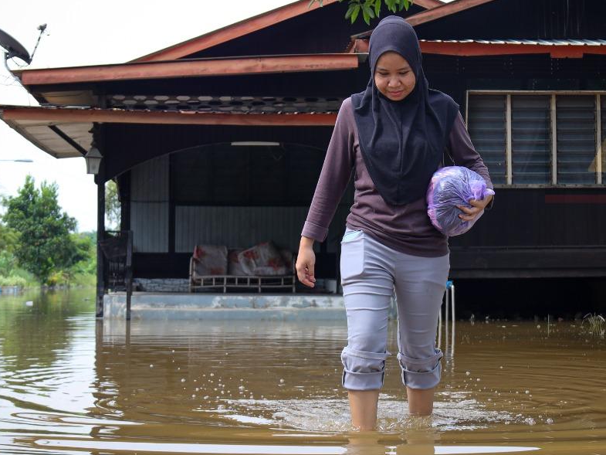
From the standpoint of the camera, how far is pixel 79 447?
3.76m

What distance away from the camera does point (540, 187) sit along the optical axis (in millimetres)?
12849

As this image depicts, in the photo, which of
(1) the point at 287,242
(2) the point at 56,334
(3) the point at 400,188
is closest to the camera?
(3) the point at 400,188

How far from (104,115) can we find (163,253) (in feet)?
17.9

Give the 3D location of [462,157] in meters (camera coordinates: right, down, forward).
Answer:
(0.64, -0.28, 4.24)

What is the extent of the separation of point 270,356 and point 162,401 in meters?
3.03

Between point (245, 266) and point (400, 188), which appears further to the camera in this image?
point (245, 266)

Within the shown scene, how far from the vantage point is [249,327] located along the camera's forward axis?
12.6m

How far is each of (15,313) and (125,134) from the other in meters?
6.03

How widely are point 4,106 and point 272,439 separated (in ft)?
31.7

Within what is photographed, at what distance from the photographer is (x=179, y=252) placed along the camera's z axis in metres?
17.9

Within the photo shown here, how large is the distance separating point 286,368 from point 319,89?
26.5 feet

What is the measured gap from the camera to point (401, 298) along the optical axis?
4.19 meters

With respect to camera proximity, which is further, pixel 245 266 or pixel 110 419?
pixel 245 266

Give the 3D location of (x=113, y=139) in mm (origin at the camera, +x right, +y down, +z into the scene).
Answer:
(-2569, -1198, 14400)

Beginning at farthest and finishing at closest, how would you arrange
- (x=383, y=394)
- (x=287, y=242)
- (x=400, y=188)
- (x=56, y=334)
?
1. (x=287, y=242)
2. (x=56, y=334)
3. (x=383, y=394)
4. (x=400, y=188)

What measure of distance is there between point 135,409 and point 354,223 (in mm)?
1553

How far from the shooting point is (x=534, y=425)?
14.2 ft

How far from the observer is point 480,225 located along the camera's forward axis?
12.9 m

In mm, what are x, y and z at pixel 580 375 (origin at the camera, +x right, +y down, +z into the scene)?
(1764, 935, 6684)

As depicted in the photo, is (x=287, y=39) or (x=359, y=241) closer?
(x=359, y=241)

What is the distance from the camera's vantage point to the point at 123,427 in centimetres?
433

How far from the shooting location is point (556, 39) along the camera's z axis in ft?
42.4
